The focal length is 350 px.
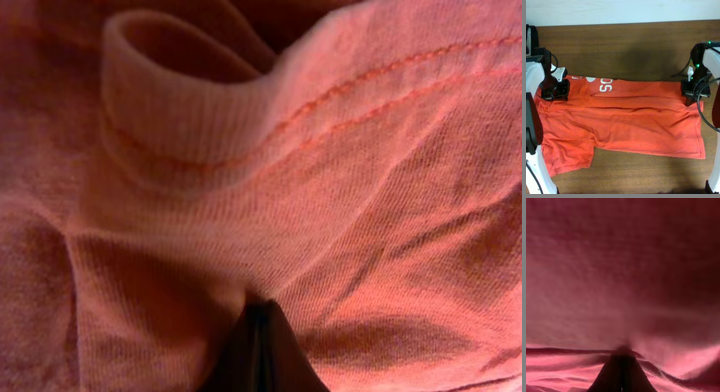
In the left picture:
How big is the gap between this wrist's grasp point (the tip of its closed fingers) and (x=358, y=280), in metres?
0.030

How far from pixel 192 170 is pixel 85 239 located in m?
0.029

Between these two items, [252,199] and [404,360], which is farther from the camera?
[404,360]

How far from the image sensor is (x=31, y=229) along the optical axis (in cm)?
7.8

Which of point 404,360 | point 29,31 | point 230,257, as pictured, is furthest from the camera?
point 404,360

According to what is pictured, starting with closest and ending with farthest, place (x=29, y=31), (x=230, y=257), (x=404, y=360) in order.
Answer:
(x=29, y=31) < (x=230, y=257) < (x=404, y=360)

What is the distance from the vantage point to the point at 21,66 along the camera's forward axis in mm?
67

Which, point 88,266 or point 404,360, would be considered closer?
point 88,266

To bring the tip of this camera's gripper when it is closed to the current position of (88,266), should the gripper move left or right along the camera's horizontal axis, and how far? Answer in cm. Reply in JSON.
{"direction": "left", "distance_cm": 4.0}

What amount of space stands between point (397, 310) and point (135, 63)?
3.88 inches

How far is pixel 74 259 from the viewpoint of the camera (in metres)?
0.080

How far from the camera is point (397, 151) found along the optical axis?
8.9 cm

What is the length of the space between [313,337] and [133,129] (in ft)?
0.256

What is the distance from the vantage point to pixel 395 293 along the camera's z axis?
0.105 m

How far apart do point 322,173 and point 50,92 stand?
0.061 metres

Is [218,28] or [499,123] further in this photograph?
[499,123]

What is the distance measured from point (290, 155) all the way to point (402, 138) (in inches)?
1.17

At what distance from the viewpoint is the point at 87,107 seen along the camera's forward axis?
0.235 ft

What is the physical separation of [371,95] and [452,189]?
37 millimetres

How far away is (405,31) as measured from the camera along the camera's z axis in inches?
3.04

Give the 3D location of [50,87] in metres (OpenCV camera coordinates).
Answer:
(-0.041, -0.021, 0.070)

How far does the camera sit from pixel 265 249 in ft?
0.293

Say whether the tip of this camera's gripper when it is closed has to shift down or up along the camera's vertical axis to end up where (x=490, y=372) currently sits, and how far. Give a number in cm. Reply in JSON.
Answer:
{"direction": "down", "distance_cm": 2.7}

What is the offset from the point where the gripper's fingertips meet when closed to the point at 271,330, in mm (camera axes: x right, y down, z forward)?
(2, -5, -20)

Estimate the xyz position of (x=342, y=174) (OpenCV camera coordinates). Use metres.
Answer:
(0.020, -0.005, 0.087)

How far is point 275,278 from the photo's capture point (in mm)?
95

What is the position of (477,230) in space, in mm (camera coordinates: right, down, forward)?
(64, 10, 102)
